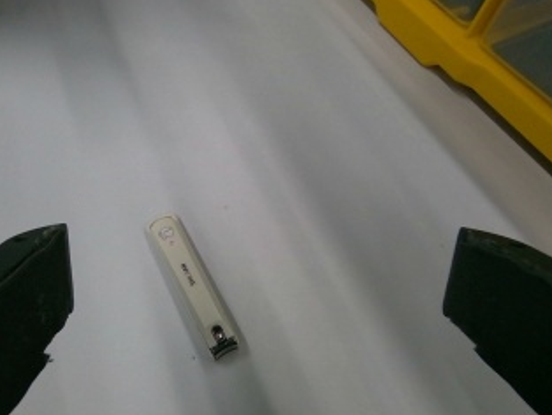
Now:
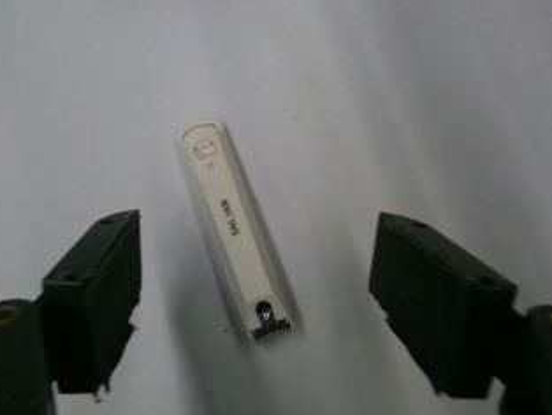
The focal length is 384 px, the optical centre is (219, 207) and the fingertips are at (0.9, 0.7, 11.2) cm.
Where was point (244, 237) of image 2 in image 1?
[198, 285]
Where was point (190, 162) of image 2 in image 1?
[157, 242]
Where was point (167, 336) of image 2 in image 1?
[153, 370]
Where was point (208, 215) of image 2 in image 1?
[172, 275]
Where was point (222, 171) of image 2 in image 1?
[179, 245]
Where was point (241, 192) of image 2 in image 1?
[194, 257]
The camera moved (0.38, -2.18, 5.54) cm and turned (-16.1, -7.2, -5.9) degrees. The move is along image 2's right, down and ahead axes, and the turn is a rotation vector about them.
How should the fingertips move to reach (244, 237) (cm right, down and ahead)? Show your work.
Same point in image 1: (198, 285)
Lens distortion: small
Corrected for the turn = (198, 285) rotated by (16.1, 7.2, 5.9) degrees = (244, 176)
Parallax in y = 176 - 237 = -61 px
Pixels from centre = 176 - 207 = -31 px
Depth = (focal length · move down - pixels from centre · move ahead) / parallax = (384 · (-2.18) - (-31) · 5.54) / (-61) = (-837.12 - (-171.74)) / (-61) = -665.38 / (-61) = 10.9 cm
Right of the camera = (x - centre x) · depth / focal length = (244 - 219) · 10.9 / 384 = 0.7 cm
Down from the camera = (y - centre y) · depth / focal length = (237 - 207) · 10.9 / 384 = 0.9 cm
Offset = (right, down, depth) - fingertips = (0.7, 0.9, 10.9) - (0.9, 0.7, 11.2) = (-0.2, 0.2, -0.3) cm
Between the fingers? yes
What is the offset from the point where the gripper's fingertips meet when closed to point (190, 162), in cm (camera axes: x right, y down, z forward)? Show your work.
Same point in image 1: (157, 242)
Lens distortion: small
Corrected for the turn = (157, 242) rotated by (16.1, 7.2, 5.9) degrees = (208, 129)
Parallax in y = 129 - 162 = -33 px
Pixels from centre = 129 - 207 = -78 px
Depth = (focal length · move down - pixels from centre · move ahead) / parallax = (384 · (-2.18) - (-78) · 5.54) / (-33) = (-837.12 - (-432.12)) / (-33) = -405 / (-33) = 12.3 cm
Right of the camera = (x - centre x) · depth / focal length = (190 - 219) · 12.3 / 384 = -0.9 cm
Down from the camera = (y - centre y) · depth / focal length = (162 - 207) · 12.3 / 384 = -1.4 cm
Offset = (right, down, depth) - fingertips = (-0.9, -1.4, 12.3) - (0.9, 0.7, 11.2) = (-1.8, -2.1, 1.1) cm
Between the fingers? no
